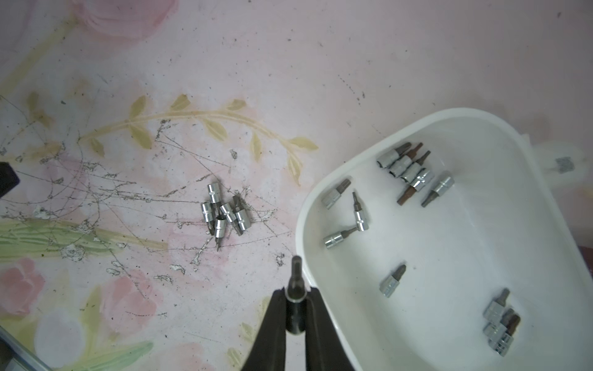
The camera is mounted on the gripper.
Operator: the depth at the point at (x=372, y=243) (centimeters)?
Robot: It's about 20 centimeters away.
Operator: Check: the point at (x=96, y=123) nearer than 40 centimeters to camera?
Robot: yes
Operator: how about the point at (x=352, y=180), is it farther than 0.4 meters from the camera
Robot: no
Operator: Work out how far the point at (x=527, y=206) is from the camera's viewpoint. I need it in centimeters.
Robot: Looks like 15 centimeters.
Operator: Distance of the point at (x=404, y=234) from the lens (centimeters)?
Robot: 20 centimeters or so.
